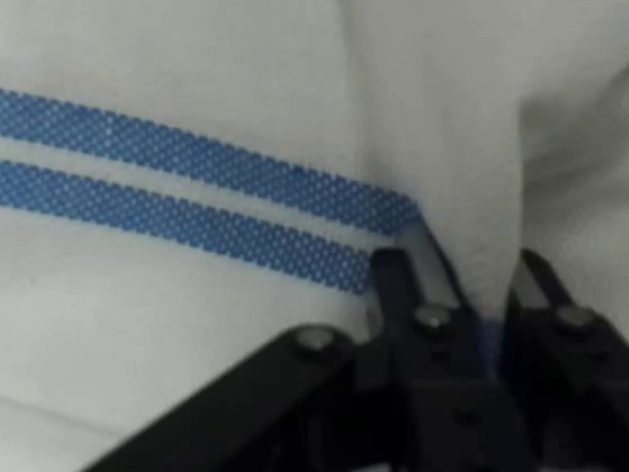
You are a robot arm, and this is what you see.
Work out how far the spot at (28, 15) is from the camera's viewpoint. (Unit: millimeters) about 194 millimeters
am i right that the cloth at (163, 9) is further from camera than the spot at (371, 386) yes
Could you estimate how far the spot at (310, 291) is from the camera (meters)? about 0.184 meters
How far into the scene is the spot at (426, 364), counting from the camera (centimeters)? about 11.9 centimeters
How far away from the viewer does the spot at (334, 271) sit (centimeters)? about 18.3 centimeters
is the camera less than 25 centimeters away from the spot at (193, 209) yes
